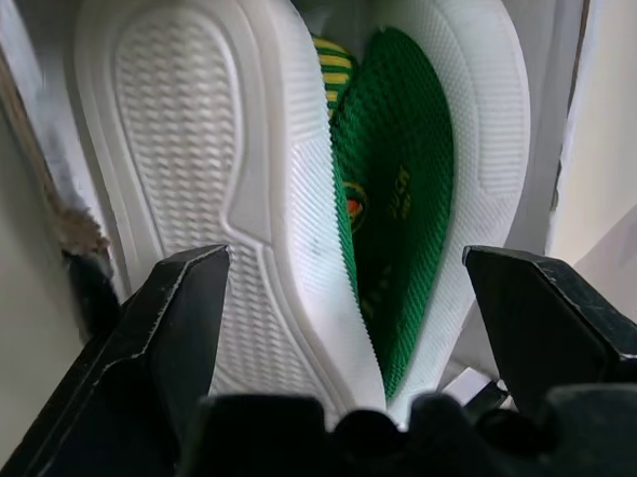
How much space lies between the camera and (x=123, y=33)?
8.4 cm

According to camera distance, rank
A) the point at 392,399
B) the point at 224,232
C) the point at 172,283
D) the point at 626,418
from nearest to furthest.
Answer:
the point at 626,418, the point at 172,283, the point at 224,232, the point at 392,399

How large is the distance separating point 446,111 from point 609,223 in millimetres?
367

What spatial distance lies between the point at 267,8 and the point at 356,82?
4.4 cm

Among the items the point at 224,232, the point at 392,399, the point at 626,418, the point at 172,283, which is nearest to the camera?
the point at 626,418

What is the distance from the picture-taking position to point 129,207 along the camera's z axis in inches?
4.03

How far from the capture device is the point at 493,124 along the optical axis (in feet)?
0.35

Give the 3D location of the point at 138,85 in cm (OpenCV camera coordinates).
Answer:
(-3.7, -3.2, 8.8)

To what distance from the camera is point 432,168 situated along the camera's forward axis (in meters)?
0.12

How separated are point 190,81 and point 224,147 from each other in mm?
14

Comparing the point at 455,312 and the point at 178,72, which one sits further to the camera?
the point at 455,312

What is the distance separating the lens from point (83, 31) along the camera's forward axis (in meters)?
0.09

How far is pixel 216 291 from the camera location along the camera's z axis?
0.09m

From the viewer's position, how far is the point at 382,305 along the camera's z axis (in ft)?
0.45

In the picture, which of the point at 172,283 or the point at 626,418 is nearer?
the point at 626,418

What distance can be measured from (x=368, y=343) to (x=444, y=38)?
0.08 meters

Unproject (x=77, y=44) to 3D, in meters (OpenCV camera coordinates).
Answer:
(-0.051, -0.041, 0.089)

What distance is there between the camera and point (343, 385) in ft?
0.38

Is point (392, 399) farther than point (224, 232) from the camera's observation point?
Yes

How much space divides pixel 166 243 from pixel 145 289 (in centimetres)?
3.5

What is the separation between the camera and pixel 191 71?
0.274 ft

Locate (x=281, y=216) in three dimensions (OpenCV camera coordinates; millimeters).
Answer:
(-8, -5, 95)

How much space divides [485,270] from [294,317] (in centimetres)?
4.6
